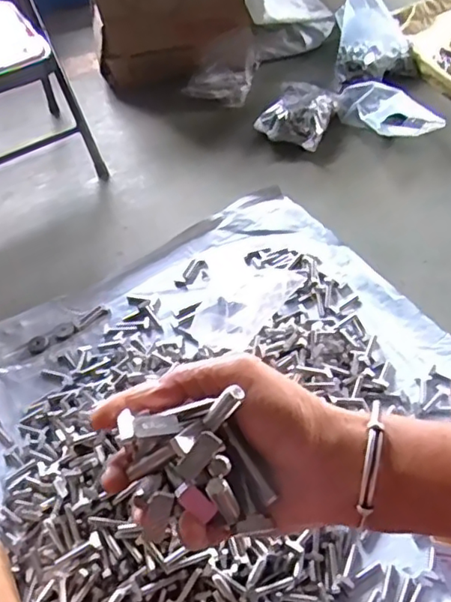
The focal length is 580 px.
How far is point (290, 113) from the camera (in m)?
1.176
